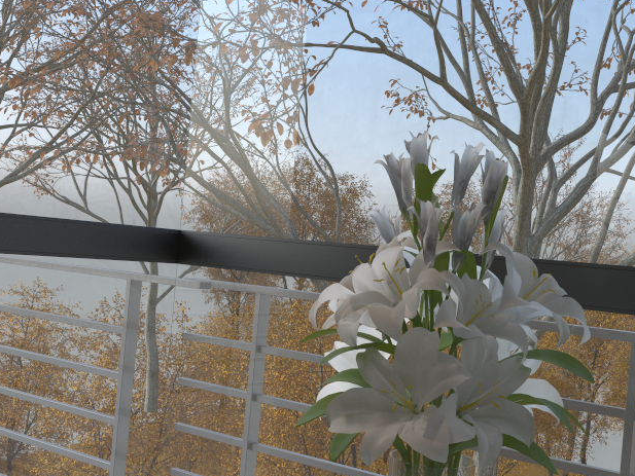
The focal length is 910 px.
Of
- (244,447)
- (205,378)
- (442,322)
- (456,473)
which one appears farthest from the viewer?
(205,378)

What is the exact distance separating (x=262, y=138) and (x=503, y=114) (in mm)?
7846

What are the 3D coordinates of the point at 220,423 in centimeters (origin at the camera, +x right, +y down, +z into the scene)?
(-534, 1029, 5111)

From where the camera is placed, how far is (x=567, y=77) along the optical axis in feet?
12.9

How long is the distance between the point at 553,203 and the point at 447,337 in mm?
14679

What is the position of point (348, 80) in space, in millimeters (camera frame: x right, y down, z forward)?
(161, -808, 4701)

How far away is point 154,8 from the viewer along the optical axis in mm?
5241

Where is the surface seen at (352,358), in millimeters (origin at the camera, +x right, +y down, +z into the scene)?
(61, 208, 1575)

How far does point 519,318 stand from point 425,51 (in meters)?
3.29

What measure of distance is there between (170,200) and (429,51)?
5.89ft

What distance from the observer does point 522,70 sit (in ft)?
13.5

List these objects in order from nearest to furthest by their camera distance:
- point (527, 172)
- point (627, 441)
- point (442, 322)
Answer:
point (442, 322), point (627, 441), point (527, 172)

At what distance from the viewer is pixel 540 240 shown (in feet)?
46.6

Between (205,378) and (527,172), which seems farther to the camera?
(205,378)

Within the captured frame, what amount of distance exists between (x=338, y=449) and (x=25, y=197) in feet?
12.1

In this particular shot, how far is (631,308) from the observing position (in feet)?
5.65

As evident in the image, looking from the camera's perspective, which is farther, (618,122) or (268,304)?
(268,304)

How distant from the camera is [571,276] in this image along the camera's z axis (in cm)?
181

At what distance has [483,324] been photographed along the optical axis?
1.37m

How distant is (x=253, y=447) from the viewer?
22.7 feet

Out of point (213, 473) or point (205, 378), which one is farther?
point (213, 473)

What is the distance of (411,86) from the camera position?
445 cm

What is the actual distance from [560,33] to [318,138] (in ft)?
38.5
